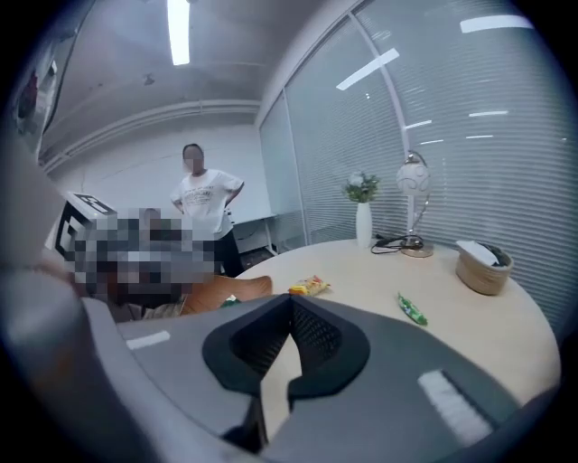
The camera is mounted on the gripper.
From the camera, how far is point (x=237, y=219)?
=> Close to 2.3 m.
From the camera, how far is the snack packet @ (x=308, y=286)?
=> Close to 0.3 m.
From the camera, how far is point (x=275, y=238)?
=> Close to 2.5 m.
